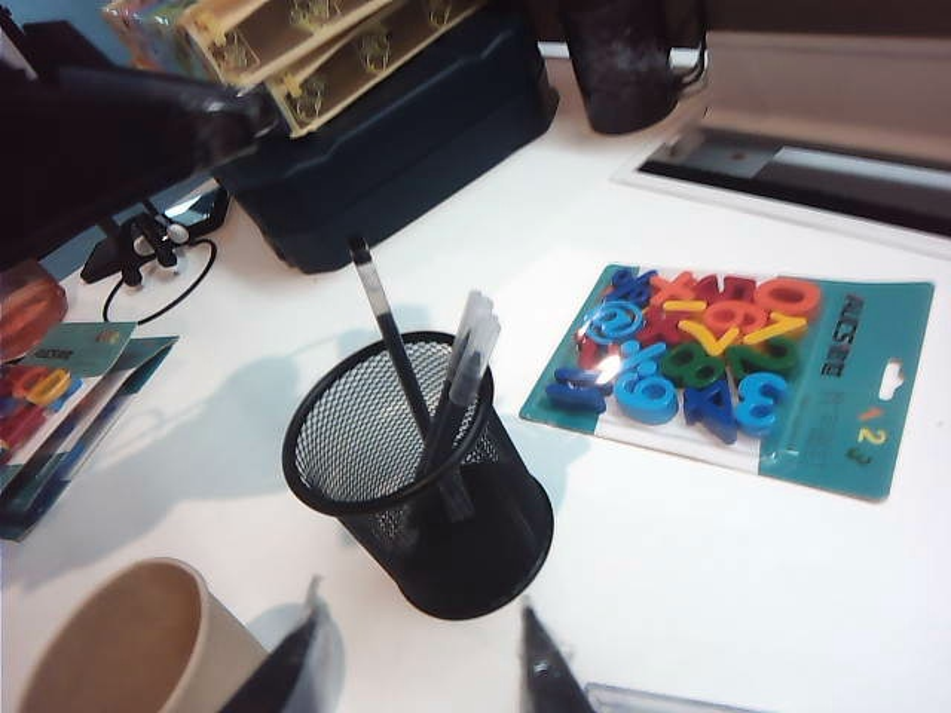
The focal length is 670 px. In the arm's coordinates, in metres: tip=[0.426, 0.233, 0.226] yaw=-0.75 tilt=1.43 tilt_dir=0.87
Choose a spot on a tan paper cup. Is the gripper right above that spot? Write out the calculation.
Tan paper cup: at (150, 645)
Spot straight below the gripper: below the picture
Offset right in the picture ~ -0.178 m
Offset up in the picture ~ 0.083 m
Picture right, in the arm's axes = (cos(yaw), sin(yaw)) = (cos(-0.75), sin(-0.75)) = (0.732, -0.682)
Picture up, in the arm's axes = (-sin(yaw), cos(yaw)) = (0.682, 0.732)
Move = offset right * picture right + offset up * picture up = -0.178 * (0.732, -0.682) + 0.083 * (0.682, 0.732) = (-0.074, 0.182) m
Target = tip + move = (0.426, 0.233) + (-0.074, 0.182) = (0.352, 0.415) m
Distance to move = sqrt((-0.074)**2 + 0.182**2) = 0.196 m
Lined up (within 0.02 m)? 0.196 >= 0.02, so no
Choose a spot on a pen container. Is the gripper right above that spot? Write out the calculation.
Pen container: at (351, 441)
Spot straight below the gripper: below the picture
Offset right in the picture ~ -0.094 m
Offset up in the picture ~ 0.156 m
Picture right, in the arm's axes = (cos(yaw), sin(yaw)) = (cos(-0.75), sin(-0.75)) = (0.732, -0.682)
Picture up, in the arm's axes = (-sin(yaw), cos(yaw)) = (0.682, 0.732)
Move = offset right * picture right + offset up * picture up = -0.094 * (0.732, -0.682) + 0.156 * (0.682, 0.732) = (0.038, 0.178) m
Target = tip + move = (0.426, 0.233) + (0.038, 0.178) = (0.464, 0.411) m
Distance to move = sqrt(0.038**2 + 0.178**2) = 0.182 m
Lined up (within 0.02 m)? 0.182 >= 0.02, so no
